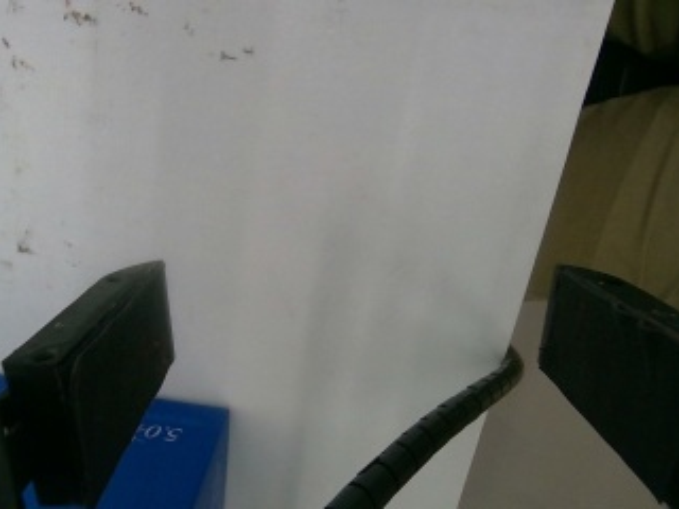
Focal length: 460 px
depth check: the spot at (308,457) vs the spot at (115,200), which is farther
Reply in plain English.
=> The spot at (308,457) is more distant.
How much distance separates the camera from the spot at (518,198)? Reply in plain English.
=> Roughly 226 mm from the viewpoint.
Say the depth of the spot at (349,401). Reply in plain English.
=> The camera is 255 mm from the spot at (349,401).
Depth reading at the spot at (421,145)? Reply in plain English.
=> Somewhere near 219 mm.
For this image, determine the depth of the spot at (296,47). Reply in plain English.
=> The camera is 206 mm from the spot at (296,47).
